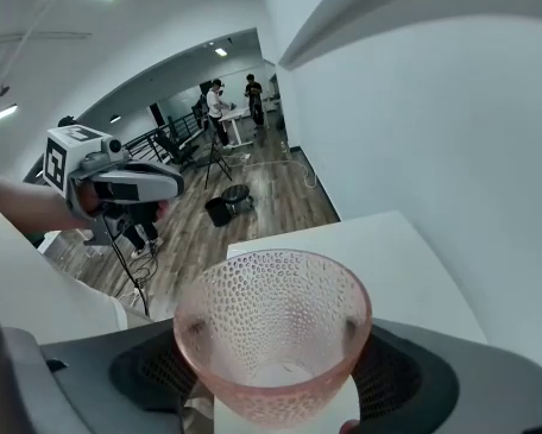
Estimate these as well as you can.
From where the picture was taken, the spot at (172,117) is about 4.4 metres away.
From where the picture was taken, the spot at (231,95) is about 4.5 metres away.
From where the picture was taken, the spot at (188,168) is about 4.3 metres away.
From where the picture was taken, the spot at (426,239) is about 0.5 metres away.
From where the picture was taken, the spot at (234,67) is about 4.1 metres away.
